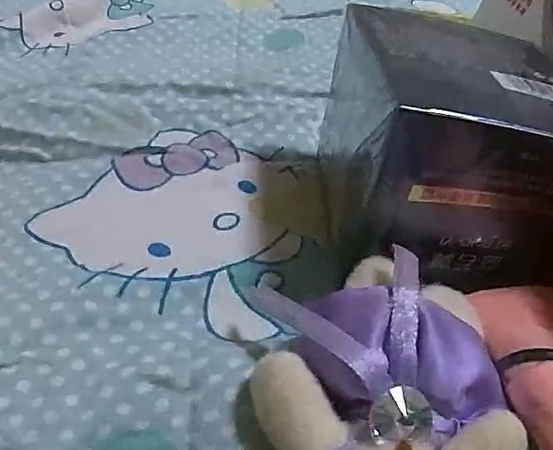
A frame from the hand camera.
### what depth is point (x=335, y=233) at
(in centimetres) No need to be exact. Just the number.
17

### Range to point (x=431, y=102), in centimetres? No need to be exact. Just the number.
12

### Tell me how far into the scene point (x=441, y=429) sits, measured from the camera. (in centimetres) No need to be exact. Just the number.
10

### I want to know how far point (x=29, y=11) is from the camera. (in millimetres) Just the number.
228

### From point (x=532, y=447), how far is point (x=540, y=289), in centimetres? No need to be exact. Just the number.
6

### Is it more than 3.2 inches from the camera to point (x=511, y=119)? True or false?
True.

